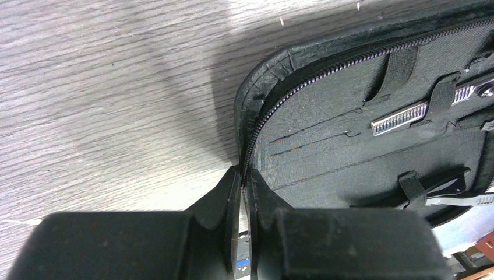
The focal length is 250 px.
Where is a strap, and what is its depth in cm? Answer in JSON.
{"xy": [402, 59], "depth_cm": 12.4}
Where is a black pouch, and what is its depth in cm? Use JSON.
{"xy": [364, 111], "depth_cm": 14.4}
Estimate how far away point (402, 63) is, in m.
0.12
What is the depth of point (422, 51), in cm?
12.5
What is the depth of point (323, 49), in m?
0.11
